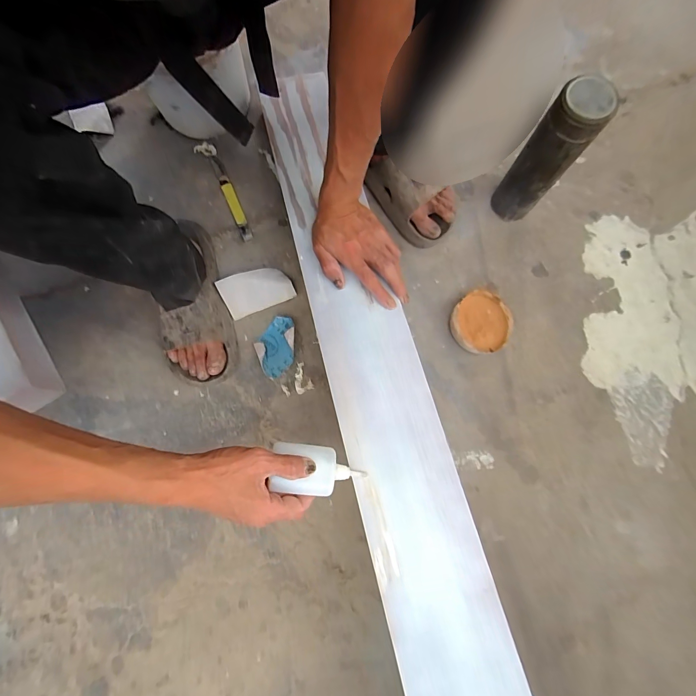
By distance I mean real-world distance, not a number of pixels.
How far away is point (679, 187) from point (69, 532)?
1175 mm

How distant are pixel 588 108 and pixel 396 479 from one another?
1.620 ft

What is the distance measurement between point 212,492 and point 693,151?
3.205 ft

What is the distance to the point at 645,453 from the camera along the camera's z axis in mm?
522

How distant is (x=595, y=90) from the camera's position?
40.7 centimetres

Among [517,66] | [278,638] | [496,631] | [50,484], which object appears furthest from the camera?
[517,66]

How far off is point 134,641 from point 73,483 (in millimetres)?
407

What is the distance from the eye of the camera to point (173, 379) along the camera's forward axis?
1.825 ft

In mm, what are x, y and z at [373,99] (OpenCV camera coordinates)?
(24, -234, 322)

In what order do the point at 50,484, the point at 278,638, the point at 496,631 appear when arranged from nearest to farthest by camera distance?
the point at 50,484 → the point at 496,631 → the point at 278,638

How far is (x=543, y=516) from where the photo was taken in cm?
51.4

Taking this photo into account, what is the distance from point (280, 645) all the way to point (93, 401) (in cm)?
46.5

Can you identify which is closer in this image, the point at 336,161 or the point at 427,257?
the point at 336,161

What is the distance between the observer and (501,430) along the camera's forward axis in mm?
541

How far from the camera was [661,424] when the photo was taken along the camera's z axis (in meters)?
0.527

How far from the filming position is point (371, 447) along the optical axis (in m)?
0.402

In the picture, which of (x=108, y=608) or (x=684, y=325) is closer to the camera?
(x=108, y=608)

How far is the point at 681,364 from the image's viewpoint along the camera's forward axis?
553mm

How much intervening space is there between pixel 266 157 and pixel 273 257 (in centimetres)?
18.4

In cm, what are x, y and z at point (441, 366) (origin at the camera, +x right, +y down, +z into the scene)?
(15.5, 3.0, 56.5)

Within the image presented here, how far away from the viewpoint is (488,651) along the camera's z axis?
0.339 m

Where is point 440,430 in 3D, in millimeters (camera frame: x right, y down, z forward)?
(111, 99, 410)

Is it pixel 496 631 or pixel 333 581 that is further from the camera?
pixel 333 581
